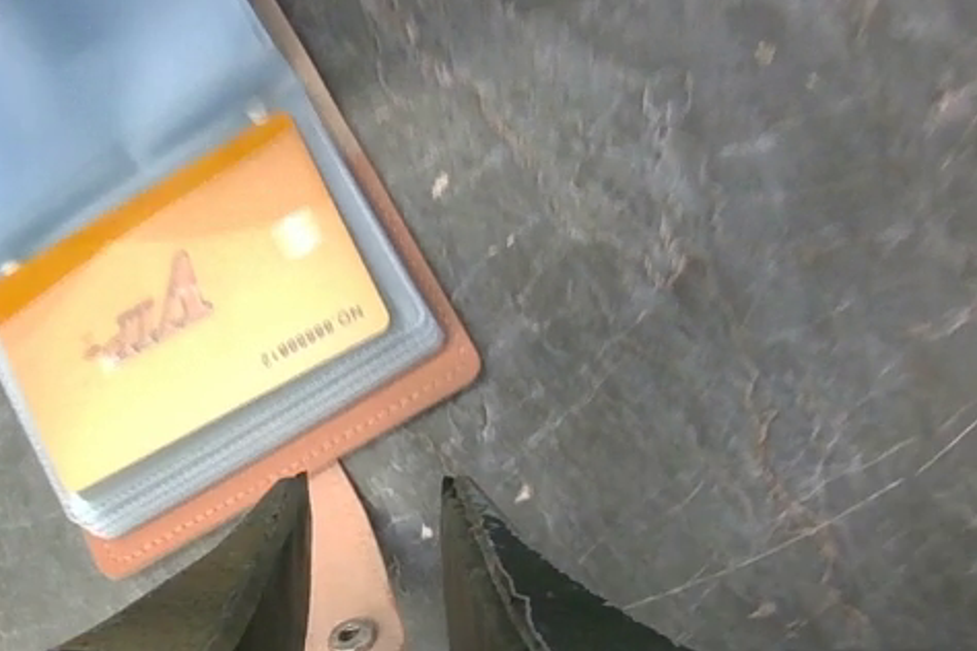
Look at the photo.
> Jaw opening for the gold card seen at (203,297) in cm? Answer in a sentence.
Side to side, the width of the gold card seen at (203,297) is about 5.3 cm.
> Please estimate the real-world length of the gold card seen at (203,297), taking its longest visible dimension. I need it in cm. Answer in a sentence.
The span of the gold card seen at (203,297) along its longest direction is 8.4 cm.
